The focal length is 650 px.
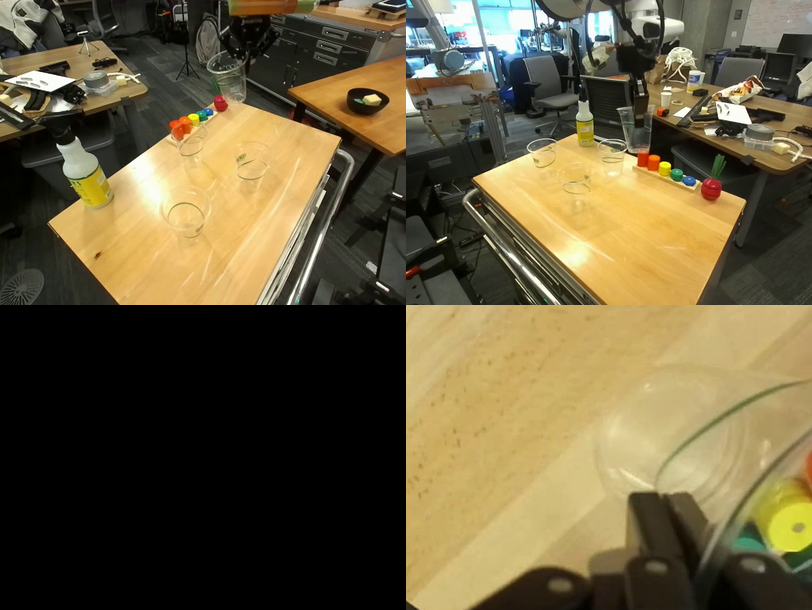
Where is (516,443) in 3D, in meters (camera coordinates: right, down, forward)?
(-0.058, -0.009, 0.406)

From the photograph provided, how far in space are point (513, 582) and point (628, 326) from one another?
0.283 m

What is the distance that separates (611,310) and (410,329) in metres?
0.116

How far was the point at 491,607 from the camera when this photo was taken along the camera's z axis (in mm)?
110

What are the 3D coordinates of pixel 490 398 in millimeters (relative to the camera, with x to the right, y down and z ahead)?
(-72, -35, 393)

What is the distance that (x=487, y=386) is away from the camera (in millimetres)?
390

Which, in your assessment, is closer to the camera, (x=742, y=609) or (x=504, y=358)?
(x=742, y=609)

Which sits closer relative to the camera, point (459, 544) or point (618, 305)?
point (618, 305)

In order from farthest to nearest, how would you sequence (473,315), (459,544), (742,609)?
(459,544) → (473,315) → (742,609)

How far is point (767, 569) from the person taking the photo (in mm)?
128

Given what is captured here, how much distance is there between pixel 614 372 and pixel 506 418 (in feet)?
0.234

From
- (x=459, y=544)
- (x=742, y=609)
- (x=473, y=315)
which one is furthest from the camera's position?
(x=459, y=544)

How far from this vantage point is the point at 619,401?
40.1 centimetres

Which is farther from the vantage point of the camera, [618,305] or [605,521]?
[605,521]

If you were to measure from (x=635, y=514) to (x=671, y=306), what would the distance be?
0.812ft

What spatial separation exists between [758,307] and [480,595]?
10.25 inches

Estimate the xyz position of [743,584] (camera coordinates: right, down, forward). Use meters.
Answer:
(0.025, 0.024, 0.123)

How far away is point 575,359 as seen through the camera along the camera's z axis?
0.388m

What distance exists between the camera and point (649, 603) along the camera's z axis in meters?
0.112

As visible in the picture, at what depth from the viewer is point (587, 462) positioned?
41.5 centimetres

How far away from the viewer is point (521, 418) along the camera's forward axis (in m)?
0.400

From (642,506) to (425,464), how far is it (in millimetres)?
278

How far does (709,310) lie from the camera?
1.259 feet
